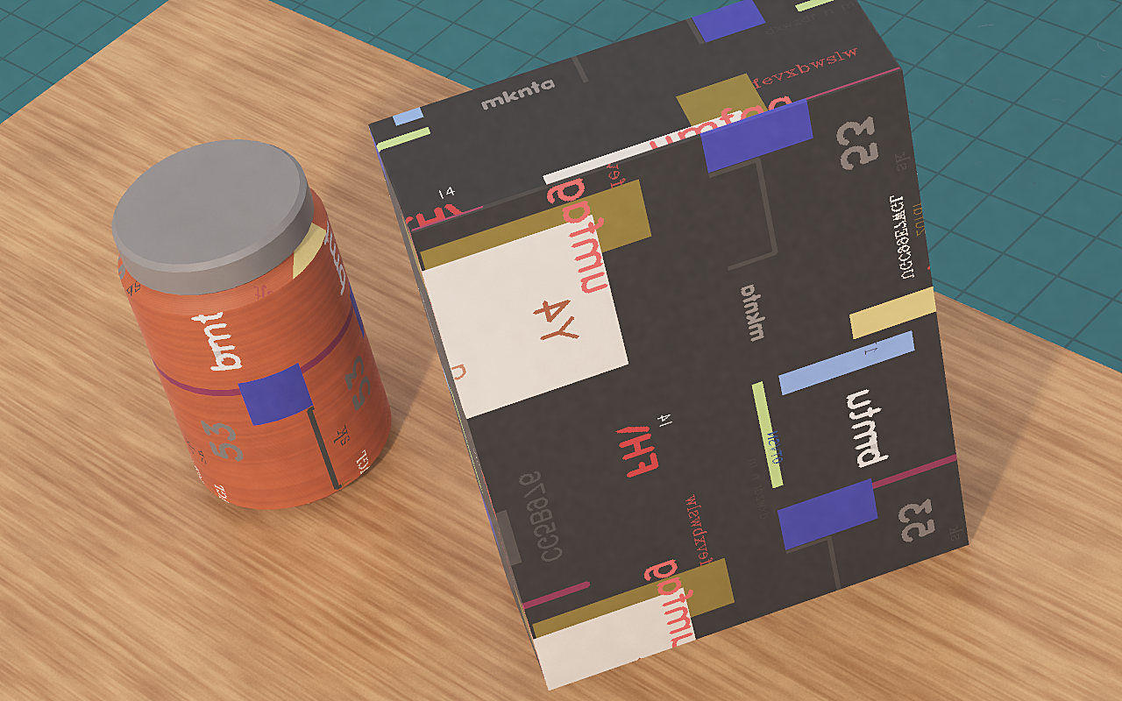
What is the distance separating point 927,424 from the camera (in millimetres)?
965

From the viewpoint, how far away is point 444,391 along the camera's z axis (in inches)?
44.19

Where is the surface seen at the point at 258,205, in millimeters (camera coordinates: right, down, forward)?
(-109, -52, 1022)

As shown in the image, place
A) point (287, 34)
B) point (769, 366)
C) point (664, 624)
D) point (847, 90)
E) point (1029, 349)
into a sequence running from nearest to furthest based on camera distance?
point (847, 90), point (769, 366), point (664, 624), point (1029, 349), point (287, 34)

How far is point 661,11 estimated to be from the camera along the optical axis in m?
2.797

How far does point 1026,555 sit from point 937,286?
1.444 metres

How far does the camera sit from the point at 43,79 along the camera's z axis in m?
2.918

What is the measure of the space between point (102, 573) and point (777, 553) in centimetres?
27.0

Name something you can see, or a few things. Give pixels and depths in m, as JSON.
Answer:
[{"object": "jar", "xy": [252, 323], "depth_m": 1.020}]

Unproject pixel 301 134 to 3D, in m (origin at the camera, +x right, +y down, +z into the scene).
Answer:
(-0.116, -0.096, 1.264)

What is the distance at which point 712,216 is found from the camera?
2.893 feet

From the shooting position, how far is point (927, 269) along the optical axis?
0.920 meters

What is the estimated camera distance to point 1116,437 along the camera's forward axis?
3.394ft

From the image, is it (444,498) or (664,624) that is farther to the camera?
(444,498)

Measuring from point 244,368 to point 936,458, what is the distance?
9.96 inches

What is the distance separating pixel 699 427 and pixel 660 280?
6.7cm

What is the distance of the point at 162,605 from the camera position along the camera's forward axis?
1.066 meters

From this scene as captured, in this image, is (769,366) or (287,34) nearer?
(769,366)
